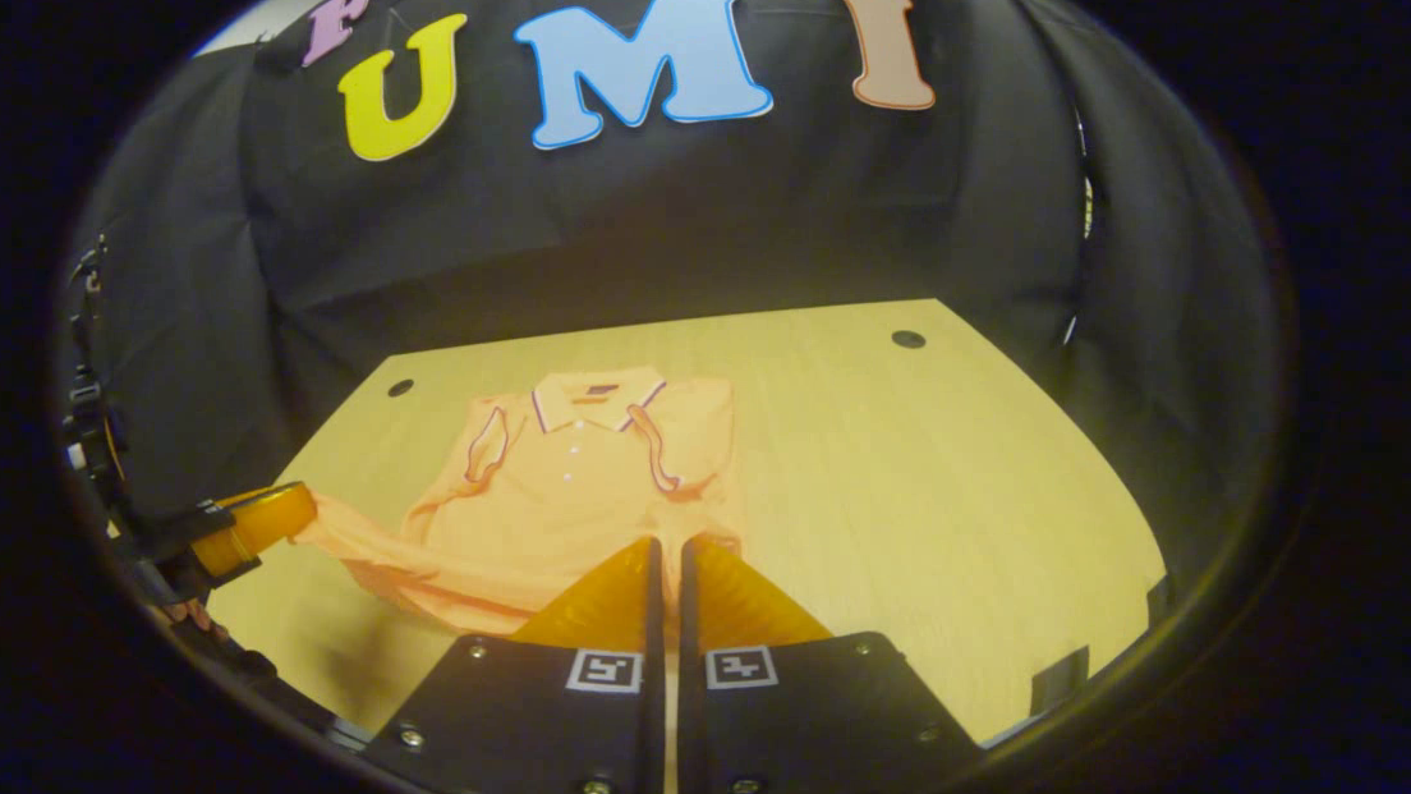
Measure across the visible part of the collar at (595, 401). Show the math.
Actual span ~ 16.0 cm
Edges: (534, 406), (654, 397)
Span in pixels = sqrt((654 - 534)**2 + (406 - 397)**2) = 120 px
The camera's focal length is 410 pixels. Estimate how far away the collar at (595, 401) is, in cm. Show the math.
Distance from the camera = focal length * actual span / span in pixels = 410 * 16.0 / 120 = 54.7 cm
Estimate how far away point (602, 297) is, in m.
0.668
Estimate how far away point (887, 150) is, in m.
0.454
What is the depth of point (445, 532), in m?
0.341
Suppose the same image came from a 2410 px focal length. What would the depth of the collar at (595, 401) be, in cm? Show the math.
Distance from the camera = focal length * actual span / span in pixels = 2410 * 16.0 / 120 = 321.3 cm
